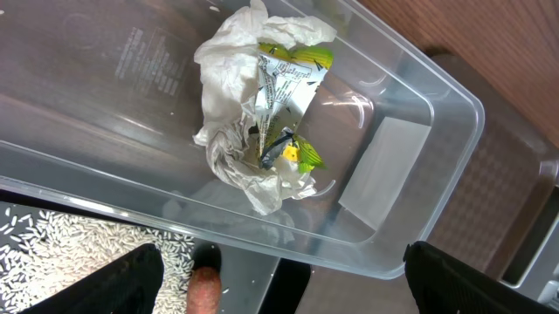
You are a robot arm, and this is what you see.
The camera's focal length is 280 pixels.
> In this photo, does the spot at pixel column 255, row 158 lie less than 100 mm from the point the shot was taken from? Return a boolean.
false
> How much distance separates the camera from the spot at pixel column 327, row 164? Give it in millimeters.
264 mm
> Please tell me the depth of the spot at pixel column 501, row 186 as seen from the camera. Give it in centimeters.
36.0 cm
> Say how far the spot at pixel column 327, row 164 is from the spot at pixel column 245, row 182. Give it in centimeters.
10.5 cm
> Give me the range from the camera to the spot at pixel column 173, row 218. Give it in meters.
0.132 m
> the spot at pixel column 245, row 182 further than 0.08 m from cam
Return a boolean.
true
